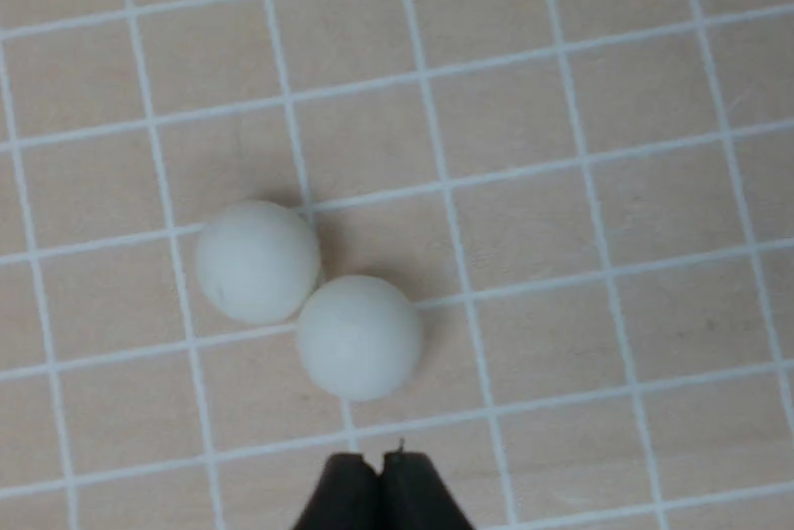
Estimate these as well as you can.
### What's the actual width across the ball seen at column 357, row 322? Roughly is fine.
4 centimetres

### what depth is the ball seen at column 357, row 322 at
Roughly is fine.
27 centimetres

